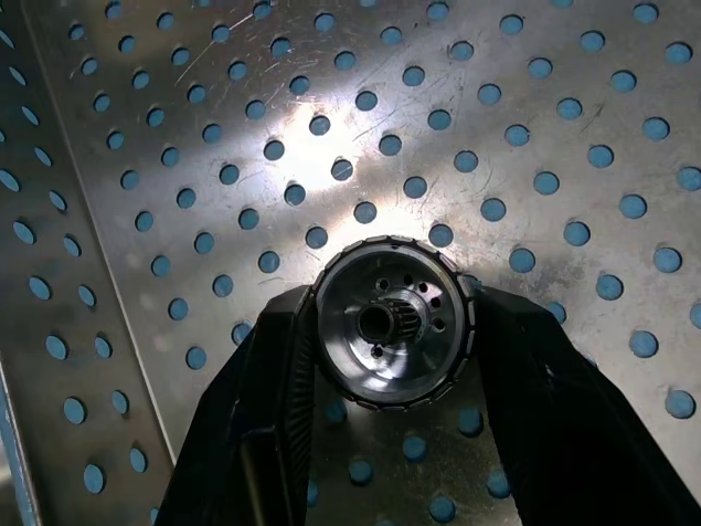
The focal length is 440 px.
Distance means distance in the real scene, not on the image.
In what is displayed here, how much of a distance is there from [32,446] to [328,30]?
13.6 centimetres

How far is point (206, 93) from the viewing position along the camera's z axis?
137 millimetres

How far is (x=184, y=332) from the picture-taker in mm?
124

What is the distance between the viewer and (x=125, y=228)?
133mm

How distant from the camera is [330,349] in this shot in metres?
0.097

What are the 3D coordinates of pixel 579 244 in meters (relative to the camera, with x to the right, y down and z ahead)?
(0.058, -0.005, 0.111)

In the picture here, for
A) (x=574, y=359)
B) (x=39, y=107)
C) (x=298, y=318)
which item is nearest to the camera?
(x=574, y=359)

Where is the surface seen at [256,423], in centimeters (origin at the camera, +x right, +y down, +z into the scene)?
(-1.3, 2.3, 6.1)

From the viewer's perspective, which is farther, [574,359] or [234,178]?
[234,178]

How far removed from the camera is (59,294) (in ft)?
0.387

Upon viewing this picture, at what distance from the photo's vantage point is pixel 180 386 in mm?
121

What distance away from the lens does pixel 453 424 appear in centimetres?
10.5

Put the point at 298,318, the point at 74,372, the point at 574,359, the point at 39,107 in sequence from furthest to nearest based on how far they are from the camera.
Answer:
the point at 39,107 > the point at 74,372 > the point at 298,318 > the point at 574,359

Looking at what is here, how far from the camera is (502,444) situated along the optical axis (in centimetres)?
8.8

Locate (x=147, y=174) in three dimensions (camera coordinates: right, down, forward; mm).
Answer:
(-64, -28, 135)

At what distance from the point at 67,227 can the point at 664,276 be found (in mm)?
163

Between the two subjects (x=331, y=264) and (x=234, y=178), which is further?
(x=234, y=178)

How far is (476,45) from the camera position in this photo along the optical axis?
124 mm

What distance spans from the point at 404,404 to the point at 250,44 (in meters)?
0.117

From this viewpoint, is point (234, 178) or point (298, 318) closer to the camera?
point (298, 318)

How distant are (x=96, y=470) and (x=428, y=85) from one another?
134 millimetres

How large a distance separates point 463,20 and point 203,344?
119 millimetres

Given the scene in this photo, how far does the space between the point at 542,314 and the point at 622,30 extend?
0.285 feet
